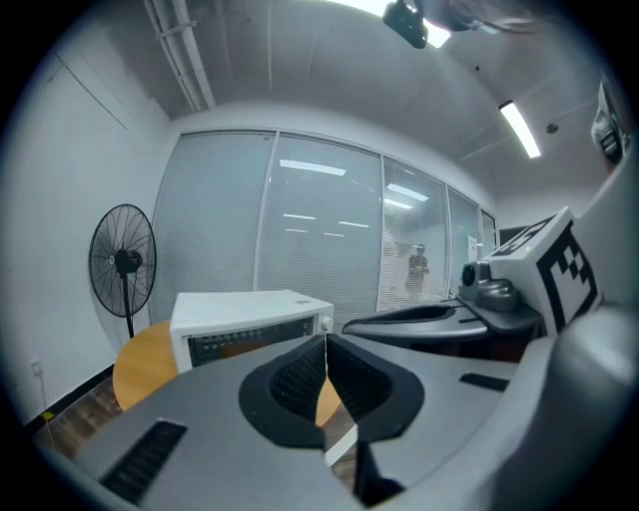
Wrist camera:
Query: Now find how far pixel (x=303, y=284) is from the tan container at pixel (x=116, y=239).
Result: I can't answer that: there isn't a tan container in the photo.
Query: Find a microwave. Give the pixel, then the depth in millimeters.
Result: (x=250, y=325), 275mm
